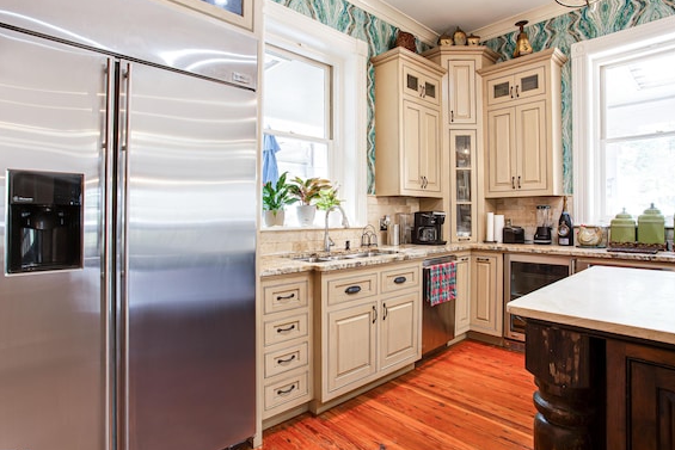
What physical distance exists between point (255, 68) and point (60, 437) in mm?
1756

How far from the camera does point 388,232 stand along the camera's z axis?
12.0 feet

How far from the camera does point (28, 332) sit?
1.31 m

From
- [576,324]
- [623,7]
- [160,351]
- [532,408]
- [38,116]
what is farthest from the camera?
[623,7]

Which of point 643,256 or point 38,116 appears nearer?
point 38,116

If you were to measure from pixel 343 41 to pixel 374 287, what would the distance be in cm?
214

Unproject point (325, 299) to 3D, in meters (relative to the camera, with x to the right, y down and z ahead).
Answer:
(-0.07, 0.45, 2.33)

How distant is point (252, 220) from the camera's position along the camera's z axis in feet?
6.33

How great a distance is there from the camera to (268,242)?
278 centimetres

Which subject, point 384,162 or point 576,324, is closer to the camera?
point 576,324

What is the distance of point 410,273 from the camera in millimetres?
2937

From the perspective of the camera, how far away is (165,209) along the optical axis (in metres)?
1.62

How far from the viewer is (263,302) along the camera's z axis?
2.08m

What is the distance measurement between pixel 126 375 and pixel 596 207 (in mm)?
3914

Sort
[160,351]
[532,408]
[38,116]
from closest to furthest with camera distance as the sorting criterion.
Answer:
[38,116] < [160,351] < [532,408]

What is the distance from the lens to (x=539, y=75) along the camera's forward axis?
11.6 feet

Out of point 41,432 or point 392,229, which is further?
point 392,229

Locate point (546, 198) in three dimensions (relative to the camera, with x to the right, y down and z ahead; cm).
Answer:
(205, -26, 375)

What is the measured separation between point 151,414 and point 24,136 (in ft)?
3.83

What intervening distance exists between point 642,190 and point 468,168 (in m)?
1.47

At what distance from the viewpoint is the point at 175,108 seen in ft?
5.39

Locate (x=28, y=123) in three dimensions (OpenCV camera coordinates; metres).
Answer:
(-1.04, -0.34, 1.29)

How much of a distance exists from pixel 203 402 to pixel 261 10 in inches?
77.5
